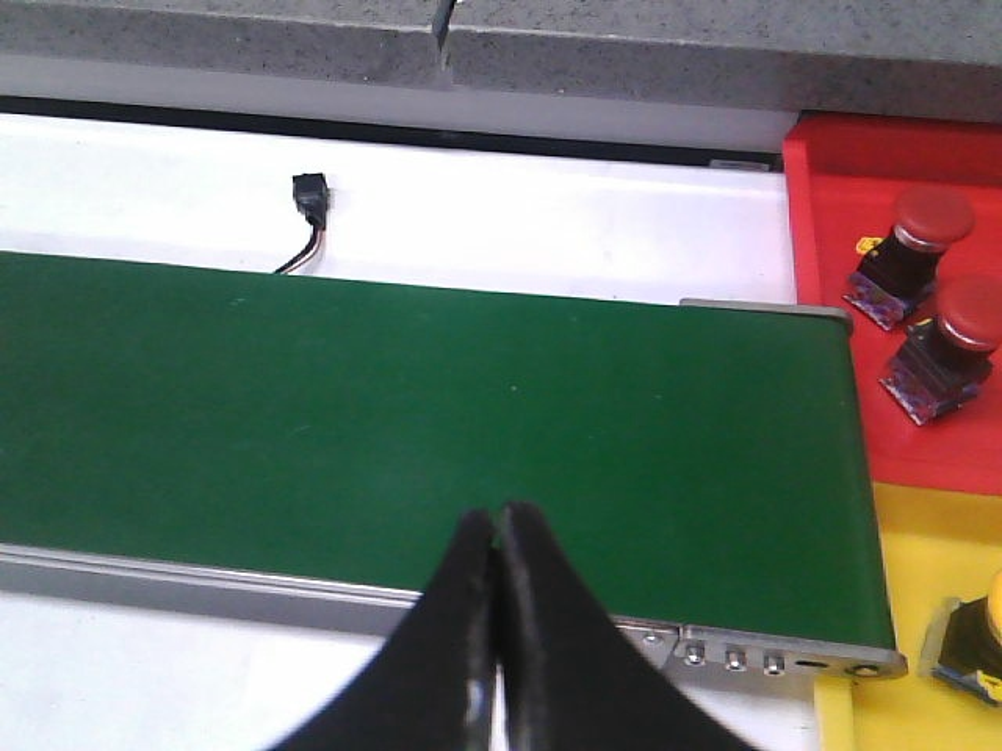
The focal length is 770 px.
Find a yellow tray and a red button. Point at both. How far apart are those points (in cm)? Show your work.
Yellow tray: at (941, 535), depth ≈ 36.6 cm
Red button: at (933, 215), depth ≈ 38.4 cm
Difference across the image ≈ 15.4 cm
Depth difference = 38.4 − 36.6 = 1.8 cm
Total distance = √(difference across the image² + depth difference²) = √(15.4² + 1.8²) = 15.5 cm
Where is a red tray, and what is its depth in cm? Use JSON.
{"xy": [850, 163], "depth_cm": 49.8}
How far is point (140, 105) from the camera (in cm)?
55.3
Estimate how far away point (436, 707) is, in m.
0.07
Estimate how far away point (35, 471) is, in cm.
32.6
